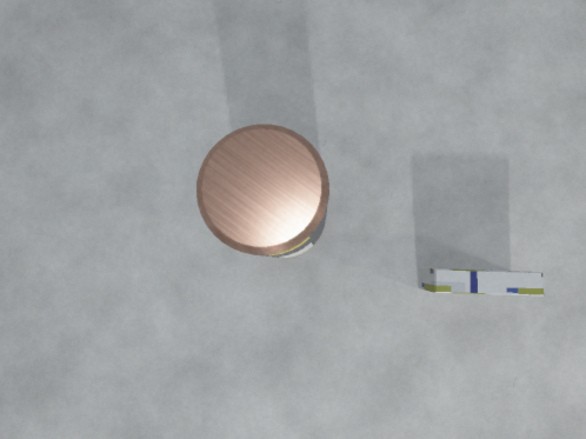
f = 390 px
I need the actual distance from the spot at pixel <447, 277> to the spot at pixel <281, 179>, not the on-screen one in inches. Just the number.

5.4

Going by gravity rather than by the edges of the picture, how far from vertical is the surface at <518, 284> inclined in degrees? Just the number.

90

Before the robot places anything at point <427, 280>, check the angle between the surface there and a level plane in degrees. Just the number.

90

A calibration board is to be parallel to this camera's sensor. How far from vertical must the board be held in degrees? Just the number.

83

